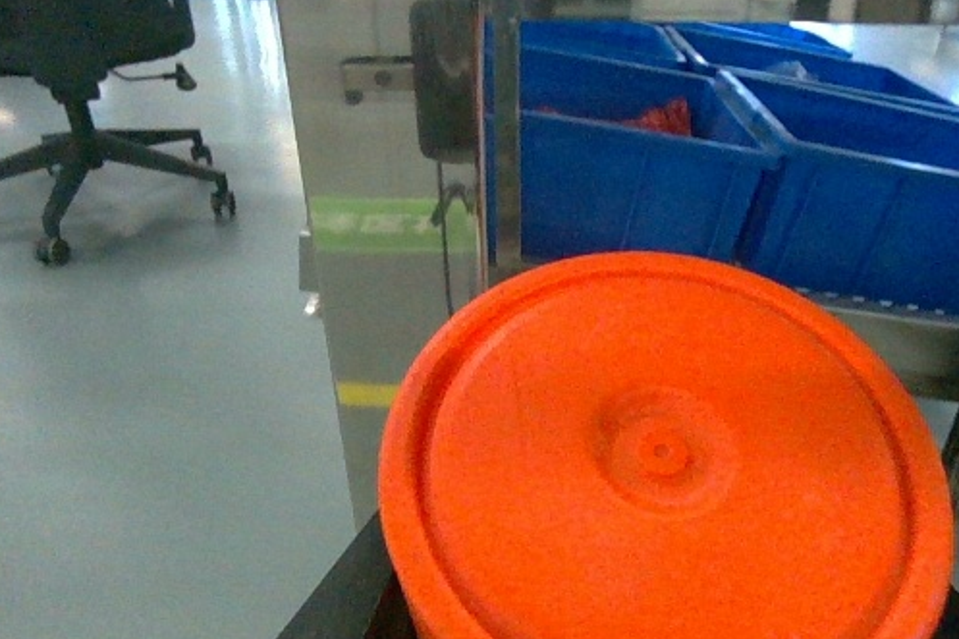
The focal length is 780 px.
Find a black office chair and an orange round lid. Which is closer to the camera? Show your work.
Black office chair: pixel (49, 27), depth ≈ 143.9 cm
Orange round lid: pixel (666, 493), depth ≈ 6.6 cm
Compare the depths: 6.6 < 143.9
Closer: orange round lid
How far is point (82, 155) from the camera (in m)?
1.739
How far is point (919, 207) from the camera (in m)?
0.876
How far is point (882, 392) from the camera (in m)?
0.069
